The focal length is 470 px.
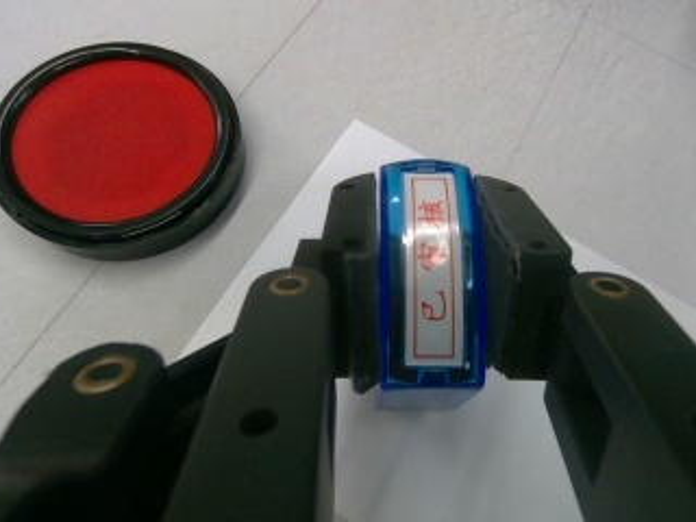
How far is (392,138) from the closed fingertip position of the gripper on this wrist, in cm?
6.5

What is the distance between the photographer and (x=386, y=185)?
9.7 centimetres

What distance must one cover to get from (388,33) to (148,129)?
0.092 m

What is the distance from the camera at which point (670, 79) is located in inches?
6.86

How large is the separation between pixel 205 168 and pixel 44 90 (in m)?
0.055

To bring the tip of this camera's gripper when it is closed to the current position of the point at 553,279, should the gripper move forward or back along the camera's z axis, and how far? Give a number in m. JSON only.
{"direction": "back", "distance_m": 0.027}

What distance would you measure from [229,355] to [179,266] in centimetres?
8.5

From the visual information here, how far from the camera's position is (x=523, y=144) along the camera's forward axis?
0.529 ft

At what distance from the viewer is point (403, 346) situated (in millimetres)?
91

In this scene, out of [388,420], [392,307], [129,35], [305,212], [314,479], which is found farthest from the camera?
[129,35]

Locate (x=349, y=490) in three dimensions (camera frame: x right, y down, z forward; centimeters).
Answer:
(0.0, 6.0, 12.3)

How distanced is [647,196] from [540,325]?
0.350ft

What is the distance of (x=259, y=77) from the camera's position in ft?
0.547

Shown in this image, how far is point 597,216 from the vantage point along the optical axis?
0.501 ft

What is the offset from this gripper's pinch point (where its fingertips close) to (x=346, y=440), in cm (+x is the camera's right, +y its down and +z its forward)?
(-1.5, 5.3, 2.0)

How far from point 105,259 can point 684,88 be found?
215 millimetres

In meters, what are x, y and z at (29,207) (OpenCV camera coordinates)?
(-0.085, -0.014, 0.134)

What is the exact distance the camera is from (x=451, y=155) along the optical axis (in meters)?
0.159

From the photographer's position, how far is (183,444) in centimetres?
6.7

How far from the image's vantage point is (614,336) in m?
0.064

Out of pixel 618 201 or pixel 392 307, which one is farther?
pixel 618 201

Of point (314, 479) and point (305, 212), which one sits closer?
point (314, 479)

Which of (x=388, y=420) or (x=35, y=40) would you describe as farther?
(x=35, y=40)

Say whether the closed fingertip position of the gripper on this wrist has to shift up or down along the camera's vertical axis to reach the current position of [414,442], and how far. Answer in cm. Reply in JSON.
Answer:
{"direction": "down", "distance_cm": 5.4}

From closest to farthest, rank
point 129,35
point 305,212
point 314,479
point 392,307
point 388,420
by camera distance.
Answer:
point 314,479 < point 392,307 < point 388,420 < point 305,212 < point 129,35

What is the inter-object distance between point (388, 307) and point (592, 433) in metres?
0.041

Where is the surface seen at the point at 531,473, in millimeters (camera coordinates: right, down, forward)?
(51, 58, 125)
